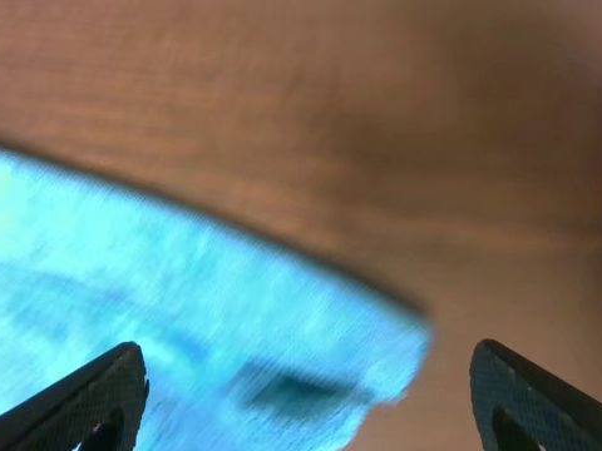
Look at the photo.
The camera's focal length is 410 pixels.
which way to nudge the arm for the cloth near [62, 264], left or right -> left
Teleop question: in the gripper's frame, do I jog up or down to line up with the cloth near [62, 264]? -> down
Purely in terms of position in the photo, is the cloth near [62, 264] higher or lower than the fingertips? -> higher
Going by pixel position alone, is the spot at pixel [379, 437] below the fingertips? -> yes
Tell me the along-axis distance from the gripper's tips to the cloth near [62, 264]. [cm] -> 12.3 centimetres
